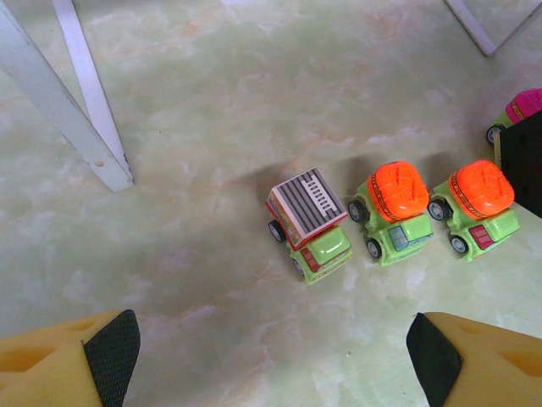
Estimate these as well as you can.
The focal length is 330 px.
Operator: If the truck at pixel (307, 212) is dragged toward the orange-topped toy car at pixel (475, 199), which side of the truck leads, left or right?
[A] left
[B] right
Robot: [B] right
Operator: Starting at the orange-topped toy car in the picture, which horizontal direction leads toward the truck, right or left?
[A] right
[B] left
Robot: [B] left
